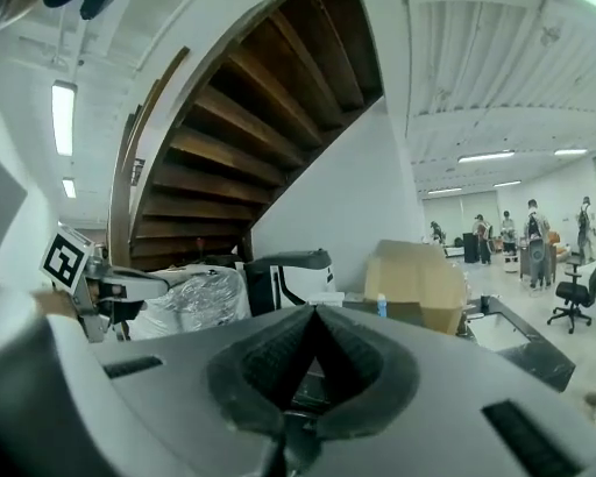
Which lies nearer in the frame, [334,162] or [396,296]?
[396,296]

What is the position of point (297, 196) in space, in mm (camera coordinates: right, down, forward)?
(-10, -432, 1746)

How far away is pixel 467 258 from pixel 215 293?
6.416 meters

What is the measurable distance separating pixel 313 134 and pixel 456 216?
5.638m

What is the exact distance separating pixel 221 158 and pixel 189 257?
4.040ft

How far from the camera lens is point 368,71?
3.225 ft

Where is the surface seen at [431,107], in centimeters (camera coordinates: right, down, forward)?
(152.0, -149.8, 135.1)

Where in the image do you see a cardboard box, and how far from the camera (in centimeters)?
(416,273), 83.2 centimeters

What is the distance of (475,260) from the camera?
3.806m

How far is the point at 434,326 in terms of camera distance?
0.712 metres

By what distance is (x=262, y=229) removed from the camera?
2.003 m

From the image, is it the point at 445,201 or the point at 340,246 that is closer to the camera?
the point at 340,246

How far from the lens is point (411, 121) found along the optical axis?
55.43 inches

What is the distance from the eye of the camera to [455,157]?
2.509 metres

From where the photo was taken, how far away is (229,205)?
165.6cm

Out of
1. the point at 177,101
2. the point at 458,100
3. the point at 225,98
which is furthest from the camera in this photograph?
the point at 458,100

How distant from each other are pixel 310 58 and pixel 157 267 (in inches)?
85.33

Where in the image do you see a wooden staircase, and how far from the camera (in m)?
(260,101), 0.890 m

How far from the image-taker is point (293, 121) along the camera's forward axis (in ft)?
3.665

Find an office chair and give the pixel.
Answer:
[579,297]
